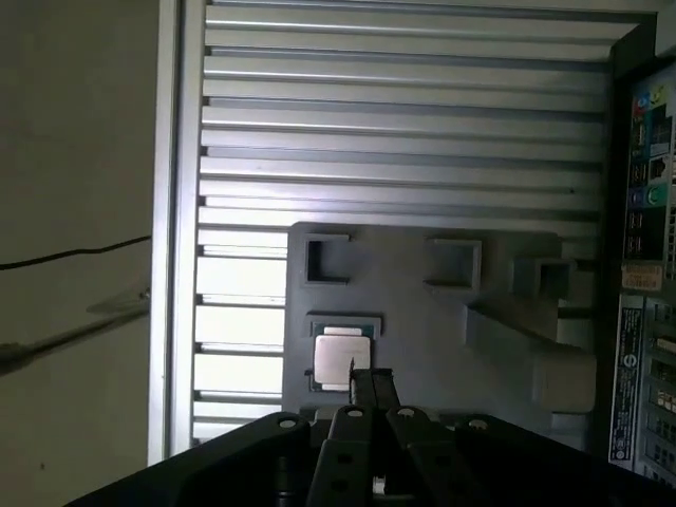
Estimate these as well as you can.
Camera-to-cpu at (x=340, y=358) range?

31.6cm

Quick one: depth of the surface at (x=209, y=268)?

33.6cm

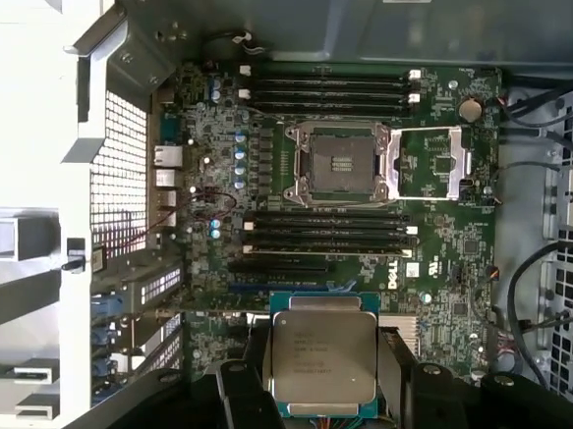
Camera-to-cpu at (x=323, y=359) range?

15.8cm

Quick one: depth of the motherboard at (x=441, y=248)?

35.5cm

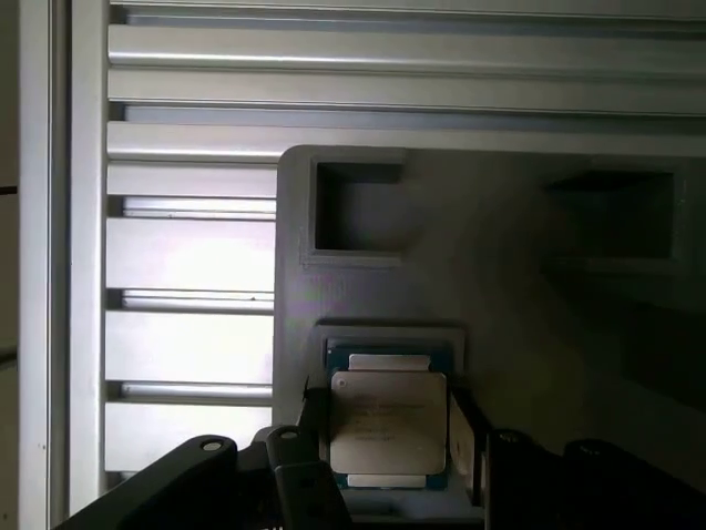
Camera-to-grey fixture plate at (x=498, y=255) range?

17.7cm

Quick one: depth of the cpu at (x=388, y=416)?

15.6cm

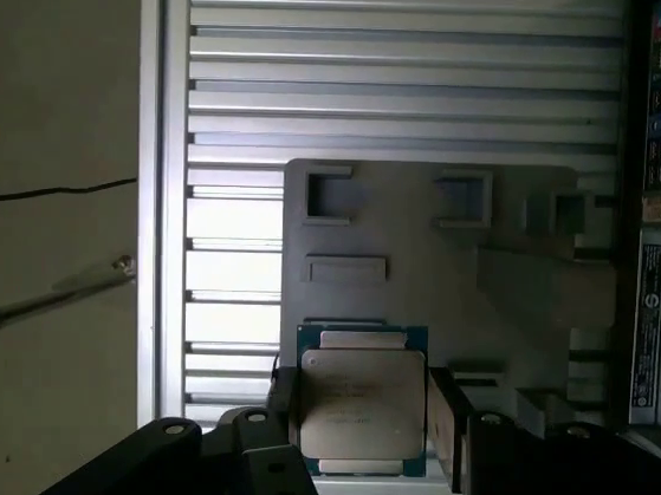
Camera-to-cpu at (x=363, y=418) range?

15.8cm

Quick one: depth of the grey fixture plate at (x=421, y=225)?

34.5cm

